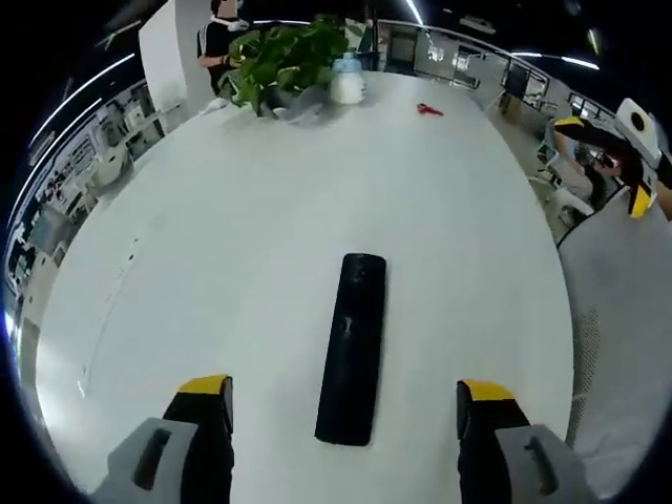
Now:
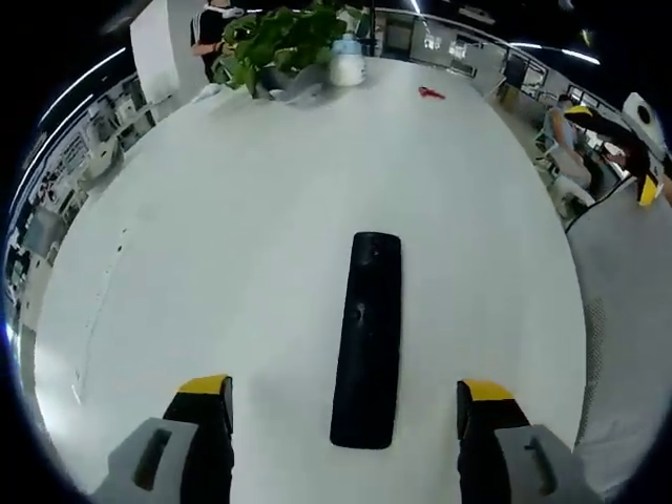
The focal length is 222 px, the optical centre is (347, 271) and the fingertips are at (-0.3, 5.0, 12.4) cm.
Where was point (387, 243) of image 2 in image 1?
[374, 263]
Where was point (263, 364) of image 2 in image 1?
[259, 368]
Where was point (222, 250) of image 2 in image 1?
[226, 263]
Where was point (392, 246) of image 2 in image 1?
[377, 266]
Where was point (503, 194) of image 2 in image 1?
[494, 211]
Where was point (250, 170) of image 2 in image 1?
[254, 189]
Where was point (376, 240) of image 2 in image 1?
[364, 261]
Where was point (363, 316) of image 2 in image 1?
[349, 327]
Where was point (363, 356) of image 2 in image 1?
[347, 361]
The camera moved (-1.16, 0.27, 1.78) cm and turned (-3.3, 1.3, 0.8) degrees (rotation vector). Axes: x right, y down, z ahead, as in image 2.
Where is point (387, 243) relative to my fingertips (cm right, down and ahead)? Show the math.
Same point in image 1: (374, 263)
Lens distortion: small
Corrected for the turn = (374, 263) rotated by (3.3, -1.3, -0.8) degrees = (369, 250)
Parallax in x = 369 - 387 = -18 px
Pixels from centre = 369 - 347 = 22 px
Depth = (focal length · move right - pixels from centre · move ahead) / parallax = (222 · (-1.16) - 22 · 1.78) / (-18) = (-257.52 - 39.16) / (-18) = -296.68 / (-18) = 16.5 cm
Right of the camera ≈ 3.1 cm
Down from the camera ≈ -2.2 cm
Offset = (right, down, depth) - fingertips = (3.1, -2.2, 16.5) - (-0.3, 5.0, 12.4) = (3.4, -7.2, 4.1) cm
Would the fingertips close on that exact spot? no
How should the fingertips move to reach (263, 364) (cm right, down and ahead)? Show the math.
Same point in image 1: (259, 368)
Lens distortion: too large to triangulate
Depth ≈ 13.2 cm
Right of the camera ≈ -5.7 cm
Down from the camera ≈ 6.2 cm
Offset = (right, down, depth) - fingertips = (-5.7, 6.2, 13.2) - (-0.3, 5.0, 12.4) = (-5.4, 1.2, 0.8) cm
Would the fingertips close on that exact spot? no
